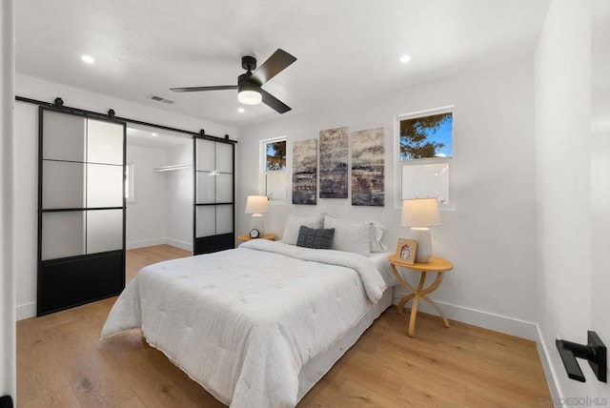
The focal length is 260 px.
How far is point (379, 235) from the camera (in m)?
3.25
